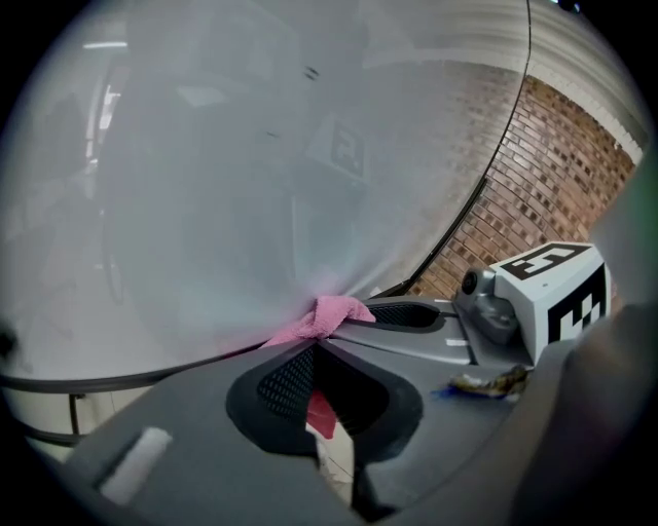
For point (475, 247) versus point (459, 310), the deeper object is point (475, 247).
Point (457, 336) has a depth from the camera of 82 mm.
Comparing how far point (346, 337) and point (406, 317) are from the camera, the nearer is point (346, 337).
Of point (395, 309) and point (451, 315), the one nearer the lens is point (451, 315).
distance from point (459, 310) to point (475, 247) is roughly 761 mm
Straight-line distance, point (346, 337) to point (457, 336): 75 mm.
